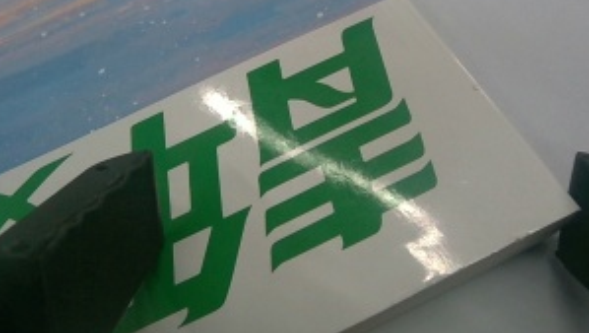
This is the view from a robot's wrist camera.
Now find how far the magazine at [201, 134] is from point [109, 316]. Use inches. 1.7 in.
closer to camera: the magazine at [201, 134] or point [140, 14]? The magazine at [201, 134].
Estimate, in the real 3D scene, the distance from point [213, 162] to point [10, 150]. Use inches. 2.3 in.
Quick one: depth of point [10, 150]? Use inches. 4.6 in.
Between point [219, 196] and point [71, 138], what's the distance? Use inches. 1.8 in.
